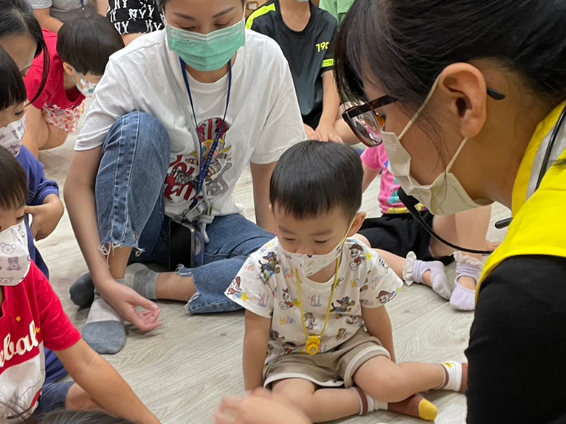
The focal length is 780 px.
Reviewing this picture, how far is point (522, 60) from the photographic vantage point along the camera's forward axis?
726 mm

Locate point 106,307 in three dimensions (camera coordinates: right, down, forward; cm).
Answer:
(-45, 24, 196)

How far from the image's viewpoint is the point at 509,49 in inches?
28.3

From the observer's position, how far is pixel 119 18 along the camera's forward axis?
3.27 m

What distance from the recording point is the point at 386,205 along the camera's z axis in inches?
96.0

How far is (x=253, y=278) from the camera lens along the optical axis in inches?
62.3

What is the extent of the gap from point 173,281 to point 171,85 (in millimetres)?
512

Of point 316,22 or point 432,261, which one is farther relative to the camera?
point 316,22

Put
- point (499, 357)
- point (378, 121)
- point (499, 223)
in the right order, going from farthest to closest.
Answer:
point (499, 223) > point (378, 121) > point (499, 357)

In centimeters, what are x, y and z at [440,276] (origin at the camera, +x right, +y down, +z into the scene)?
(44, 18, 219)

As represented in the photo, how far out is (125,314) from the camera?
1932mm

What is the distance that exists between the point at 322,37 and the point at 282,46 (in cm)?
17

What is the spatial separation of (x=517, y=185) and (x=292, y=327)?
92cm

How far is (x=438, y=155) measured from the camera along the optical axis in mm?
824

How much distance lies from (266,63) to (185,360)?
821 millimetres

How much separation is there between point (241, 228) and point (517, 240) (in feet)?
5.25

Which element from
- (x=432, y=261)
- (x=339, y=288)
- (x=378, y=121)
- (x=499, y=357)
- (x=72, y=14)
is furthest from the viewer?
(x=72, y=14)

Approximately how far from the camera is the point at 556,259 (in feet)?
2.01

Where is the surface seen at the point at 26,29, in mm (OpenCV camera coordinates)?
(-630, -445, 1939)

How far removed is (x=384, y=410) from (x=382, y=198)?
3.01 ft

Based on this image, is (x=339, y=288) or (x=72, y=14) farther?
(x=72, y=14)

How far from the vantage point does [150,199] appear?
6.65 feet
